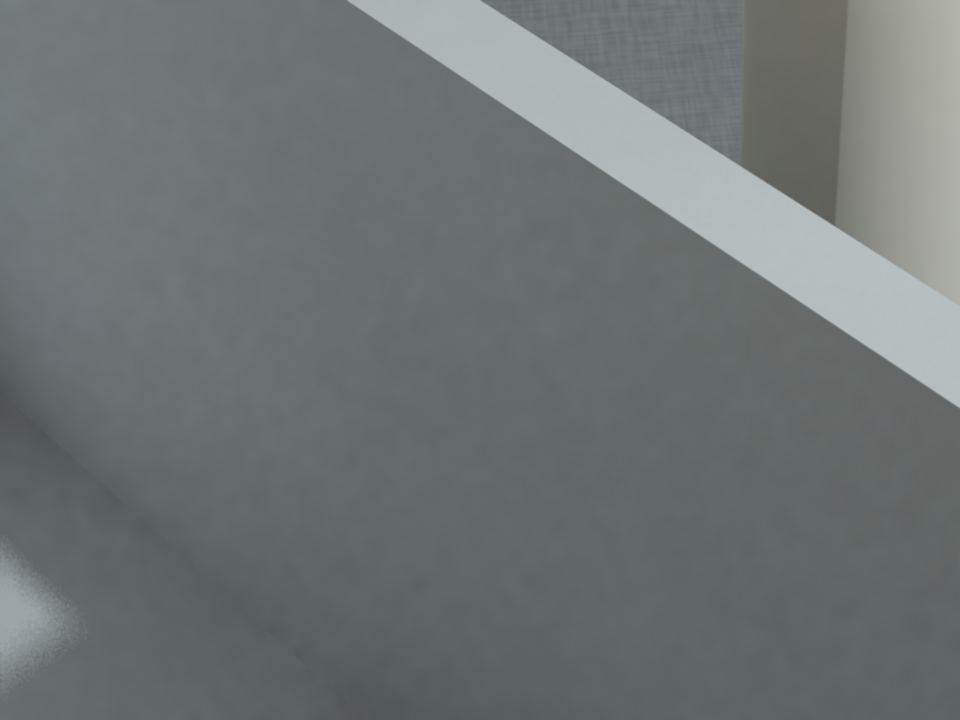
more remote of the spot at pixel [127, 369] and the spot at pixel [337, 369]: spot at pixel [127, 369]
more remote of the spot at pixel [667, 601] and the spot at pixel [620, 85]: spot at pixel [620, 85]
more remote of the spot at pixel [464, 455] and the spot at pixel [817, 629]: spot at pixel [464, 455]
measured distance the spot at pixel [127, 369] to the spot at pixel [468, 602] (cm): 11.3
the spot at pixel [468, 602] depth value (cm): 47.3
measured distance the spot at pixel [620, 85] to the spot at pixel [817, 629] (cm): 145.3
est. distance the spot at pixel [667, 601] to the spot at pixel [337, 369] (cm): 8.5
